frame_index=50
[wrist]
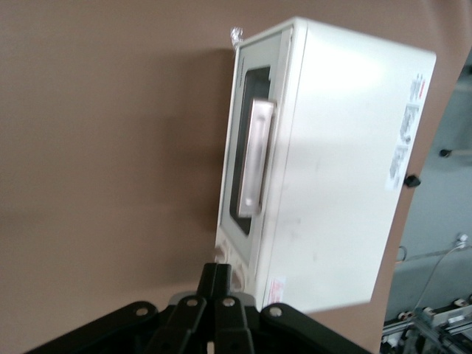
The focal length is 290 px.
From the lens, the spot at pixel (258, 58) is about 36.3cm away.
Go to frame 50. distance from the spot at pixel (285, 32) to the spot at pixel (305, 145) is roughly 12.1cm
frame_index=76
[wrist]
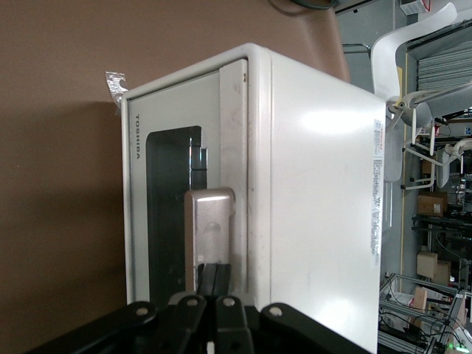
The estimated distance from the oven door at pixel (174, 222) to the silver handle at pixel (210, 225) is 7.4cm.
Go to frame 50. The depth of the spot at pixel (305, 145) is 31.3cm.
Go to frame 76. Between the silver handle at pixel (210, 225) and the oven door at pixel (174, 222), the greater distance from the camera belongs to the oven door.
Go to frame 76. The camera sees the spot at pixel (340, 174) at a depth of 22.4cm.
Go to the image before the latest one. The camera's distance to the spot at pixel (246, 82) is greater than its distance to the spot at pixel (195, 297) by 28.9cm.
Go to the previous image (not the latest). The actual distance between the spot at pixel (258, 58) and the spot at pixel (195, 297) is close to 32.5cm.
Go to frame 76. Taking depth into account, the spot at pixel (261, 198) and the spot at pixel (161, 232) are 11.4cm apart.
